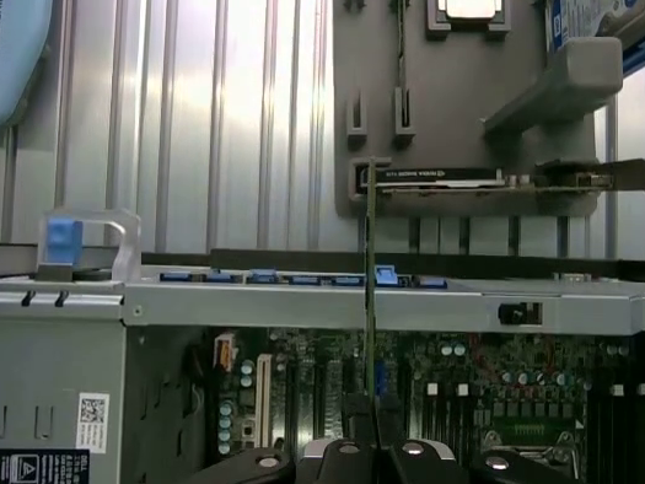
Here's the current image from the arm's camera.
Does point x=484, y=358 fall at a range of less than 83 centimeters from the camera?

yes

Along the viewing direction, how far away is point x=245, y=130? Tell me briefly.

Depth: 38.3 centimeters.

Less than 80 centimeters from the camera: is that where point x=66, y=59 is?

yes

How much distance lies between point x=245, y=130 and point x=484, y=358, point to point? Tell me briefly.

Roughly 25.3 centimeters in a straight line.

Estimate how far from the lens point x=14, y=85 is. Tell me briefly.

Around 34.9 centimeters.

